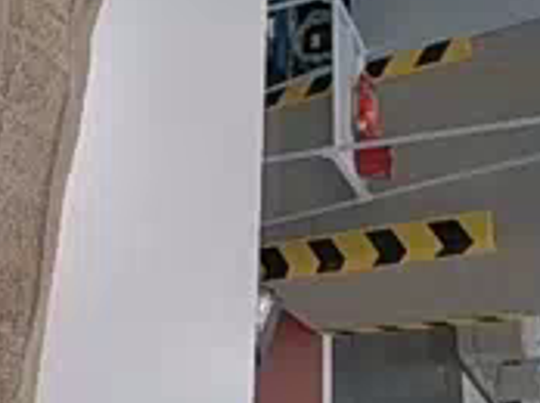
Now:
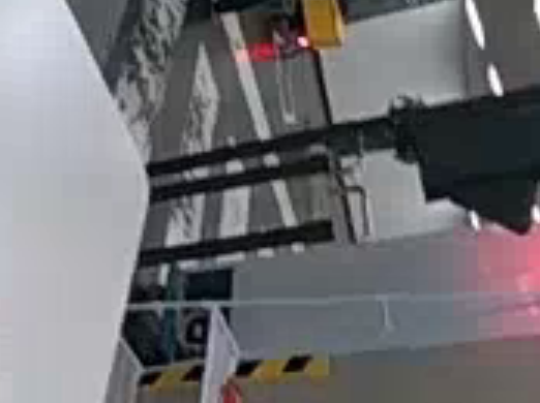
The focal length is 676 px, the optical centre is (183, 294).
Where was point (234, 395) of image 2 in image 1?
[367, 92]
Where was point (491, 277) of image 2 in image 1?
out of view
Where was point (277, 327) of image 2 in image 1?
[406, 16]
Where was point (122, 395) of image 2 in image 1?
hidden
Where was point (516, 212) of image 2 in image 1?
out of view
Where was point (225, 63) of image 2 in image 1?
out of view
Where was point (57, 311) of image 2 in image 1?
out of view
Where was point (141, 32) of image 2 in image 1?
out of view
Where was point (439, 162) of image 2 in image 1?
out of view
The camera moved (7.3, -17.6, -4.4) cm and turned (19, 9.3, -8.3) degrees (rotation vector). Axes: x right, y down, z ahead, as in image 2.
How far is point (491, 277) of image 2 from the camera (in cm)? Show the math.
Match in image 1: out of view, so can't triangulate
Depth by eye ~ 245.7 cm
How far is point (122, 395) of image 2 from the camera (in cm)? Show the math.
Match in image 1: hidden, so can't triangulate
Depth by eye ~ 243.9 cm
